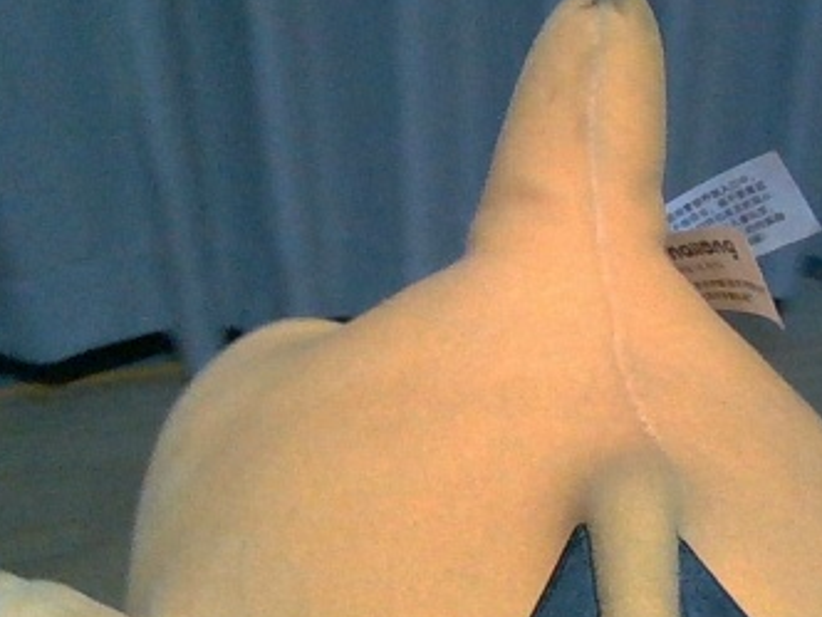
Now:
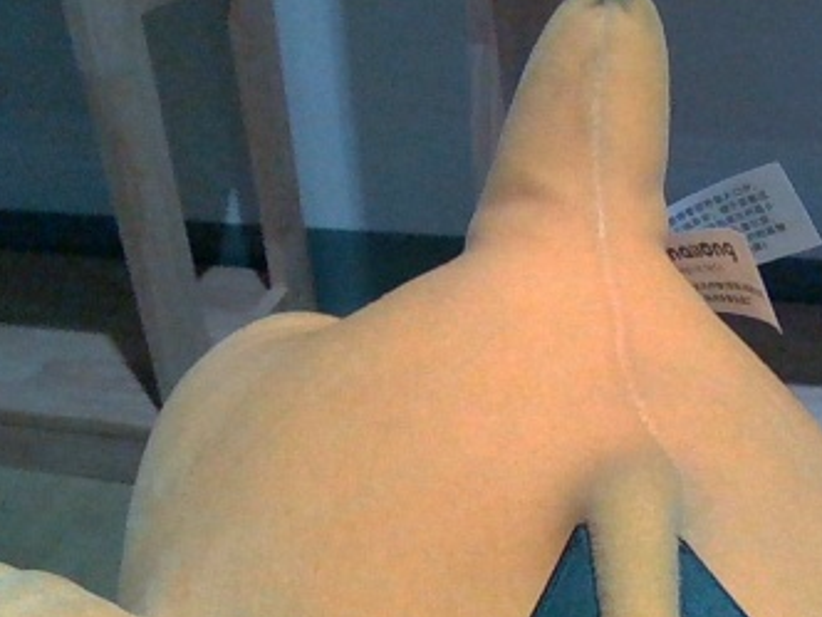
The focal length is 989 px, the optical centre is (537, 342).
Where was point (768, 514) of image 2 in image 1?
[780, 510]
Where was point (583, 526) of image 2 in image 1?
on the gripper
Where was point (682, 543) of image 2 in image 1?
on the gripper
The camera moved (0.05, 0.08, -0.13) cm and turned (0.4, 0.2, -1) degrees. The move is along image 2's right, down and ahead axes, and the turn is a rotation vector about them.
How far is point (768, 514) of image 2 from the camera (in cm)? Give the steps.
Match in image 1: (780, 510)
Lens distortion: small
Corrected for the turn = (780, 510) rotated by (-0.4, -0.2, 1) degrees = (774, 521)
Disparity in y = 521 - 514 = 7 px, too small to triangulate
Depth ~ 12.7 cm
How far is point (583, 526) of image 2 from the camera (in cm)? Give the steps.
Match in image 1: it moves with the camera, so can't triangulate
Depth ~ 9.6 cm
